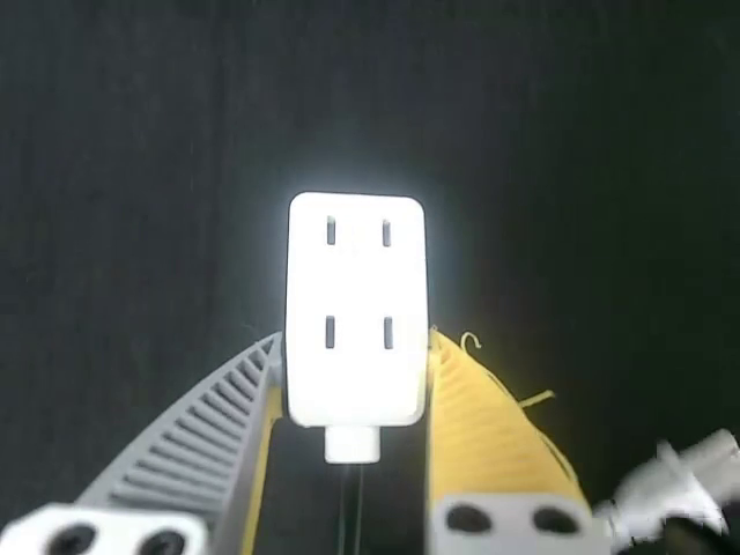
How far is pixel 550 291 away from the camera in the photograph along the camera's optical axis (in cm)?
14.6

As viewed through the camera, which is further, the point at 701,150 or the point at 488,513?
the point at 701,150

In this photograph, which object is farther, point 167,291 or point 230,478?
point 167,291

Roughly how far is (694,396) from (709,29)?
100 mm

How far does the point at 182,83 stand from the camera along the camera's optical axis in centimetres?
13.6

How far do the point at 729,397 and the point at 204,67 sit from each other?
17.2 cm

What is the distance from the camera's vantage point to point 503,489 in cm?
8.3

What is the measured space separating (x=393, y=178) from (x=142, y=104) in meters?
0.068

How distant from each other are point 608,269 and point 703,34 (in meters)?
0.065

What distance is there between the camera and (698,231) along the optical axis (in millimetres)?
143

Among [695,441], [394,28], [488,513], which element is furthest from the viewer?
[695,441]

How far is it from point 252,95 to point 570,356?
113 millimetres

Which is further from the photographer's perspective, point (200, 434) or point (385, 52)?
point (385, 52)

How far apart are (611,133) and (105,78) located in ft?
0.431

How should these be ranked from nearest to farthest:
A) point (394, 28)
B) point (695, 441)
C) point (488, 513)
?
point (488, 513) < point (394, 28) < point (695, 441)

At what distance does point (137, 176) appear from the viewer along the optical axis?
0.140m

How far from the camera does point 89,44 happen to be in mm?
134

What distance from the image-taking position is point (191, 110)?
0.137 m

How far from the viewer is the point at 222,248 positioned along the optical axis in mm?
143

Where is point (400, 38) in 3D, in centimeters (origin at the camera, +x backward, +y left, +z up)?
(-13.4, -1.1, 5.9)

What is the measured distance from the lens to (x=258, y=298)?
146 mm

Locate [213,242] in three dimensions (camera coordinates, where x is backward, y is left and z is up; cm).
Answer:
(-14.3, 3.9, 0.7)

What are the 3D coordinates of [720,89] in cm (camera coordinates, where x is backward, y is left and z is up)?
(-13.7, -9.5, 4.7)
